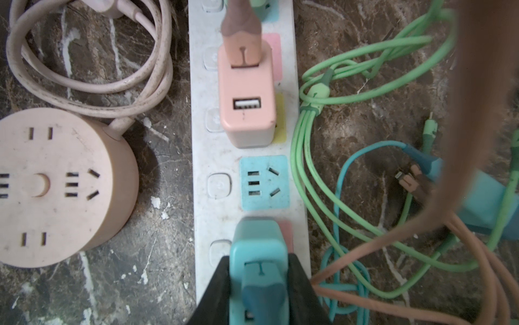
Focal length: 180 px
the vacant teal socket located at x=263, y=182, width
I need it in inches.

1.3in wide.

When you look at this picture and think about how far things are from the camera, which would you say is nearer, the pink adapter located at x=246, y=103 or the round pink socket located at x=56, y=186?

Going with the pink adapter.

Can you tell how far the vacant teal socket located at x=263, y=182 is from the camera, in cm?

Estimated at 12.5cm.

